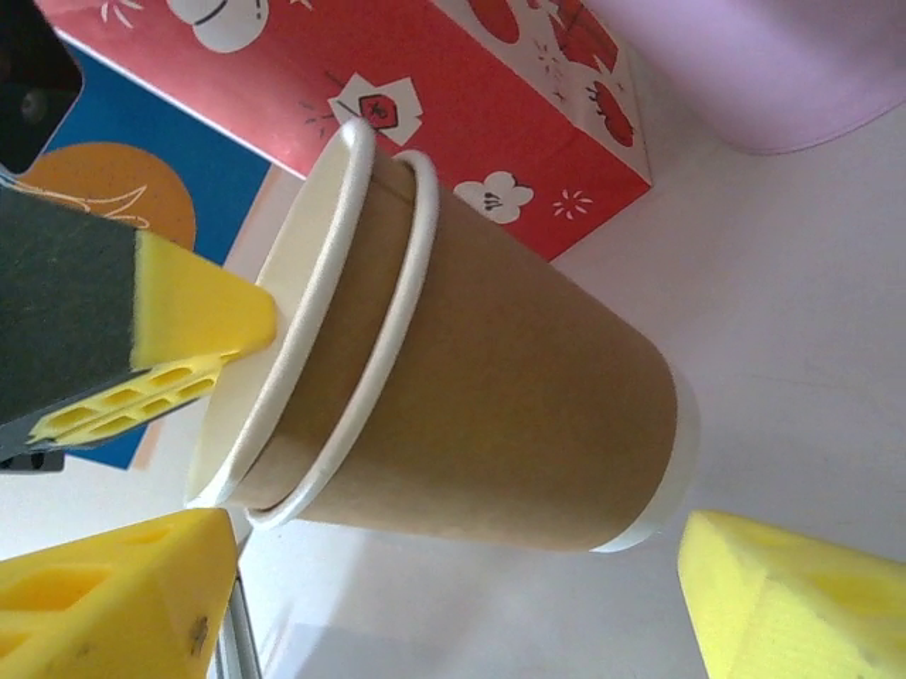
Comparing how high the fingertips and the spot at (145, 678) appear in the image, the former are higher.
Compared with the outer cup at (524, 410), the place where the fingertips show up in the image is lower.
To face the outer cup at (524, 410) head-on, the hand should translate 12 mm right and 16 mm up.
